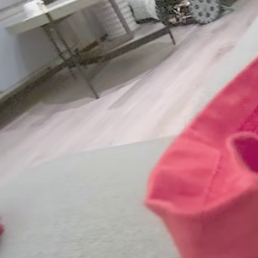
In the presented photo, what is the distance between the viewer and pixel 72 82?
2.937 meters

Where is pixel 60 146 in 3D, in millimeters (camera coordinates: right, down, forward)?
(-275, 81, 1961)

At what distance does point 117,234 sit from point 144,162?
140 mm

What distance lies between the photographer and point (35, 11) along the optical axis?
231.9cm

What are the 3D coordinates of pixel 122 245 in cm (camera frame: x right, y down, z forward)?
(-0.6, 10.0, 36.7)

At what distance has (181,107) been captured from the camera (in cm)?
174.4

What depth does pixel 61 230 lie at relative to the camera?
450 millimetres

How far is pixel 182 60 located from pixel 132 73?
31.0 cm

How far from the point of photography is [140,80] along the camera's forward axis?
7.656 feet

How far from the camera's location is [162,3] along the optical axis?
3217mm

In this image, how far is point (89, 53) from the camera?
319.4 cm

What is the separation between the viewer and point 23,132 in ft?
7.860

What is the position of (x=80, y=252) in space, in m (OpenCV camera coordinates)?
(-0.042, 0.111, 0.392)

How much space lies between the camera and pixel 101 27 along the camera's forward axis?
12.075 ft
